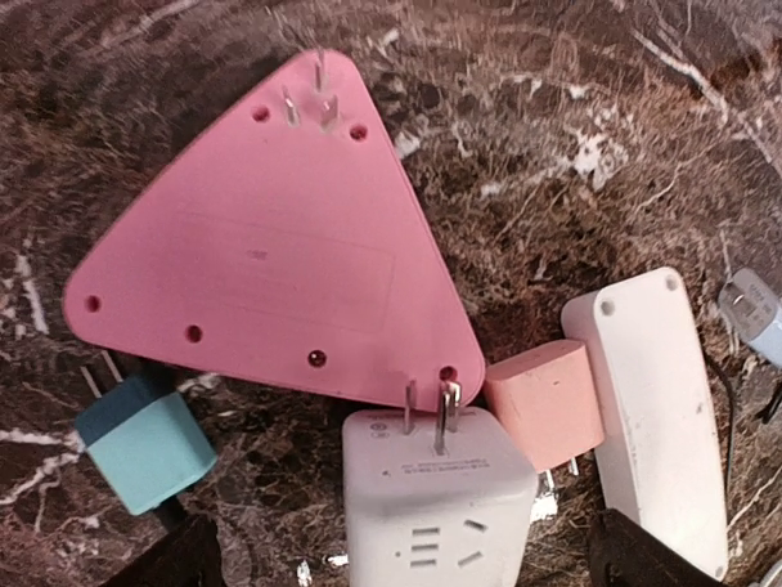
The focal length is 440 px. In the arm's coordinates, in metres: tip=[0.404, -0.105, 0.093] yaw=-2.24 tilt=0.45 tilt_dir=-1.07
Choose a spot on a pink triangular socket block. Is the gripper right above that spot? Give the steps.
Pink triangular socket block: pixel (278, 245)
Going straight down, the gripper lands at: (398, 511)
Gap right in the picture ≈ -0.032 m
Gap up in the picture ≈ 0.076 m
Picture right, in the arm's axes = (cos(yaw), sin(yaw)) = (cos(-2.24), sin(-2.24)) = (-0.620, -0.784)
Picture up, in the arm's axes = (-sin(yaw), cos(yaw)) = (0.784, -0.620)
Move = gap right · picture right + gap up · picture up = -0.032 · (-0.620, -0.784) + 0.076 · (0.784, -0.620) = (0.079, -0.022) m
New position = tip + move = (0.404, -0.105) + (0.079, -0.022) = (0.483, -0.127) m
Distance to move = √(0.079² + (-0.022)²) = 0.082 m
Lined up (within 0.02 m)? 0.082 ≥ 0.02, so no
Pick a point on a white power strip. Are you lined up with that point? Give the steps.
White power strip: pixel (659, 456)
Going straight down, the gripper lands at: (398, 511)
Gap right in the picture ≈ 0.110 m
Gap up in the picture ≈ -0.006 m (measured parallel to the ground, though from here the point appears above the landing spot)
Picture right, in the arm's axes = (cos(yaw), sin(yaw)) = (cos(-2.24), sin(-2.24)) = (-0.620, -0.784)
Picture up, in the arm's axes = (-sin(yaw), cos(yaw)) = (0.784, -0.620)
Move = gap right · picture right + gap up · picture up = 0.110 · (-0.620, -0.784) + (-0.006) · (0.784, -0.620) = (-0.073, -0.083) m
New position = tip + move = (0.404, -0.105) + (-0.073, -0.083) = (0.331, -0.188) m
Distance to move = √((-0.073)² + (-0.083)²) = 0.111 m
Lined up (within 0.02 m)? 0.111 ≥ 0.02, so no
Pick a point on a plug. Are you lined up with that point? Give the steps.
Plug: pixel (149, 449)
Going straight down, the gripper lands at: (398, 511)
Gap right in the picture ≈ -0.084 m
Gap up in the picture ≈ 0.006 m
Picture right, in the arm's axes = (cos(yaw), sin(yaw)) = (cos(-2.24), sin(-2.24)) = (-0.620, -0.784)
Picture up, in the arm's axes = (-sin(yaw), cos(yaw)) = (0.784, -0.620)
Move = gap right · picture right + gap up · picture up = -0.084 · (-0.620, -0.784) + 0.006 · (0.784, -0.620) = (0.057, 0.062) m
New position = tip + move = (0.404, -0.105) + (0.057, 0.062) = (0.461, -0.043) m
Distance to move = √(0.057² + 0.062²) = 0.084 m
Lined up (within 0.02 m)? 0.084 ≥ 0.02, so no
